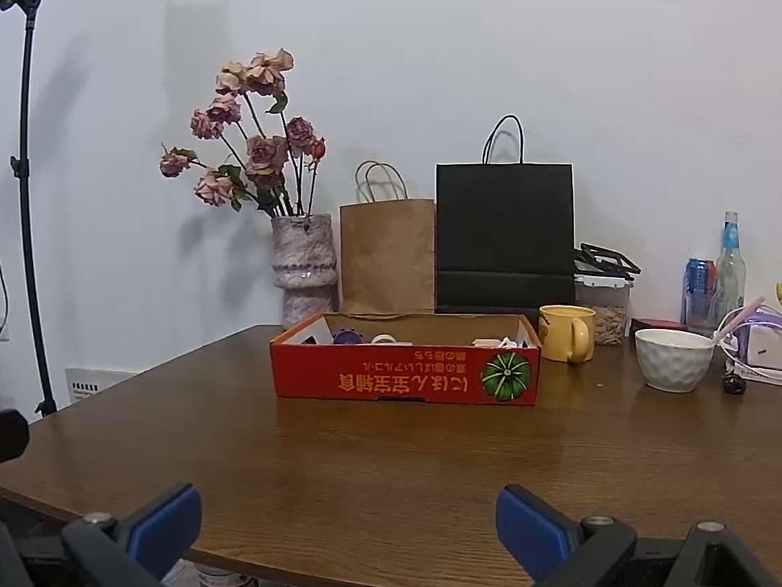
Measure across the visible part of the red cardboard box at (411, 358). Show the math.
True size ≈ 32.4 cm
Edge pixels: (271, 358), (539, 359)
Size in the image = √((539 - 271)² + (359 - 358)²) = 268 px
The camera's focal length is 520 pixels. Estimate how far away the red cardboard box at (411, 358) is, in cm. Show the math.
Distance = focal length · true size / size in the image = 520 · 32.4 / 268 = 62.9 cm
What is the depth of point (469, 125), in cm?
93.3
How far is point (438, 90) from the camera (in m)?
0.932
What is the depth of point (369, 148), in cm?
101.4
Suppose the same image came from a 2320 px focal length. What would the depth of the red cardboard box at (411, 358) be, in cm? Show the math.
Distance = focal length · true size / size in the image = 2320 · 32.4 / 268 = 280.5 cm
